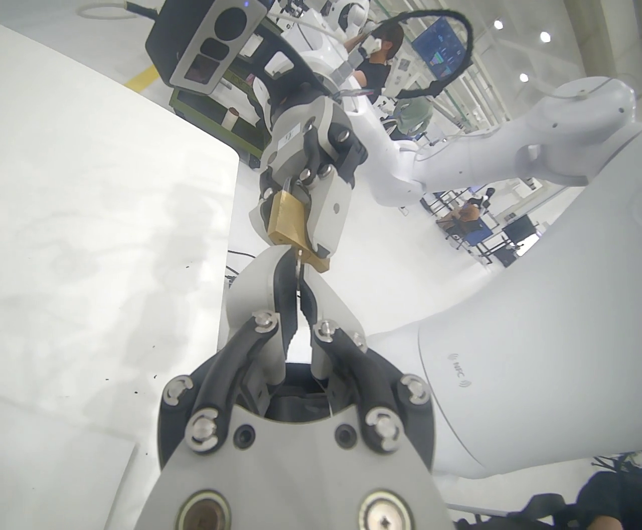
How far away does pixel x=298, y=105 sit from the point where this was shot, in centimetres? 18
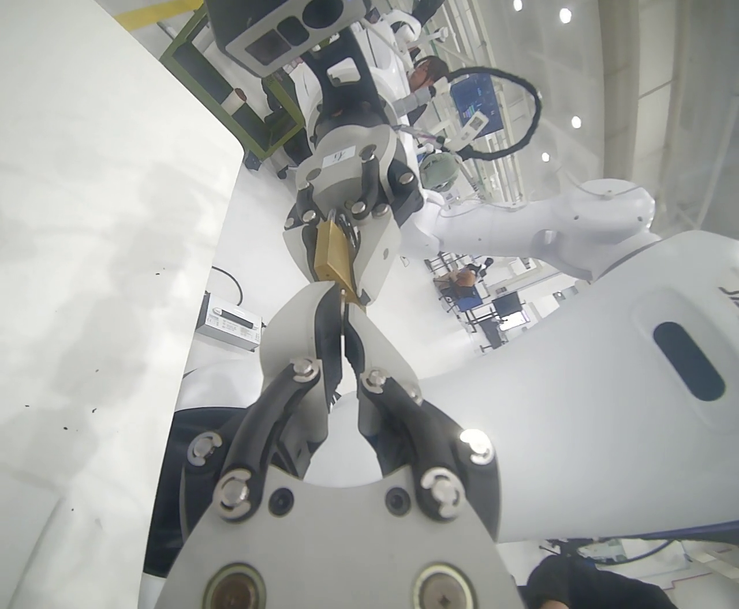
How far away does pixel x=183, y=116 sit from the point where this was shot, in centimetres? 42
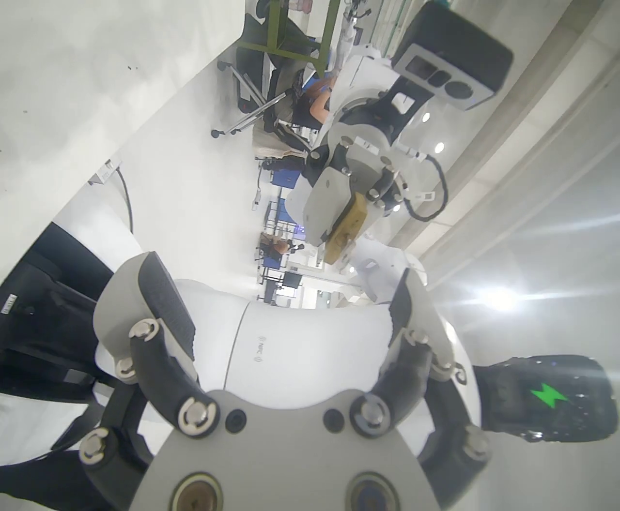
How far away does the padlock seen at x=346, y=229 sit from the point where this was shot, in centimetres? 15
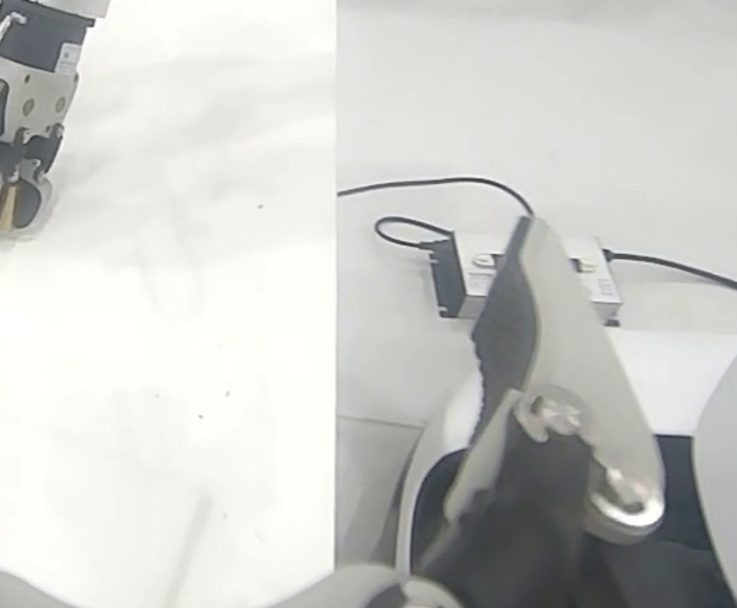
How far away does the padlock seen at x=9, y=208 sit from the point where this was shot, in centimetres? 39
